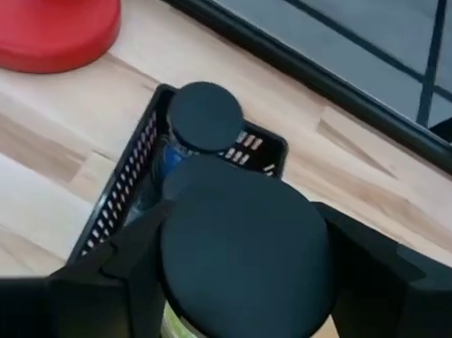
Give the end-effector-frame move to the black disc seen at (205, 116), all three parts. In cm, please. left 1.4 centimetres; up 1.2 centimetres; forward 9.2 centimetres
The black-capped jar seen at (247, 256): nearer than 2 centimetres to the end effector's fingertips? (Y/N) N
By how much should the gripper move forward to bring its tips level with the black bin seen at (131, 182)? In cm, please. 12.4 centimetres
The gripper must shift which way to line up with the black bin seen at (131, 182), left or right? left
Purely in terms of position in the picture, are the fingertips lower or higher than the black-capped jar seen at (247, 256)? higher
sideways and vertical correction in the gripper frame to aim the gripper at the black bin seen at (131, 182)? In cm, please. left 7.0 centimetres; down 4.5 centimetres
